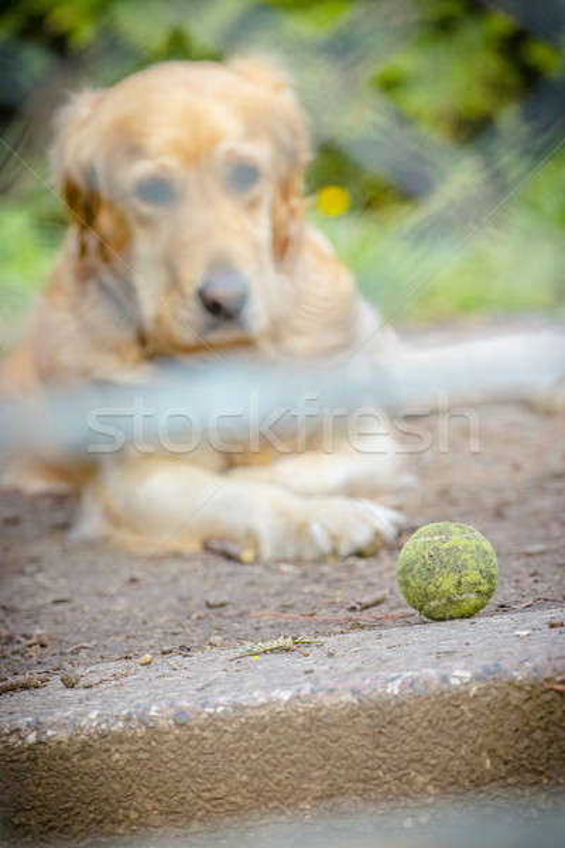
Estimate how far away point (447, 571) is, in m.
2.90
